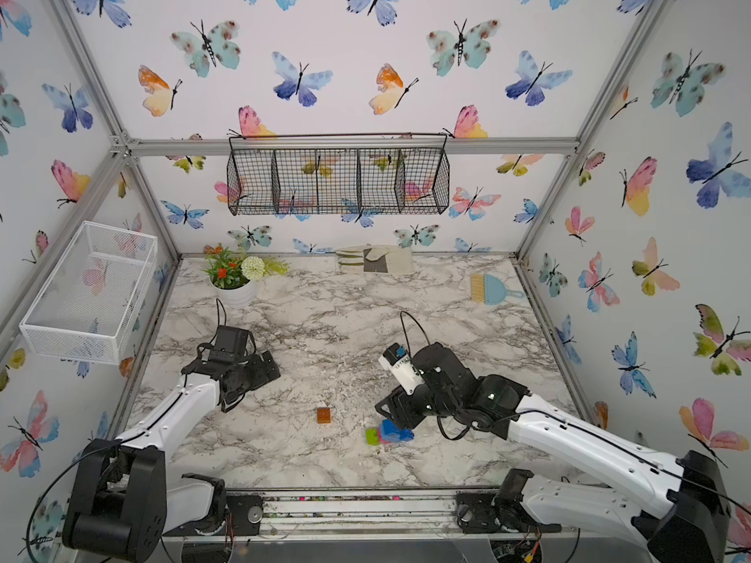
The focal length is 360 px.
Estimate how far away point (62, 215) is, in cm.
77.9
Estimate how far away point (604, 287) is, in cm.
90.2
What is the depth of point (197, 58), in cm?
81.6
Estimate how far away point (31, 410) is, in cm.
69.3
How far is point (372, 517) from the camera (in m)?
0.763
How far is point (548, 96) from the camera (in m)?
0.878
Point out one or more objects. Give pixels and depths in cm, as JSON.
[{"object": "green lego brick", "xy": [372, 437], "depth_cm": 83.5}, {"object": "white flower pot plant", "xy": [233, 275], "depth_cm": 98.7}, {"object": "black wire basket", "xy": [291, 173], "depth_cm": 99.2}, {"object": "white mesh basket", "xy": [97, 286], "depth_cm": 89.4}]
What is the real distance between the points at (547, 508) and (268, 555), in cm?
53.1
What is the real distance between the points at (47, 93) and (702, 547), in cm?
122.7
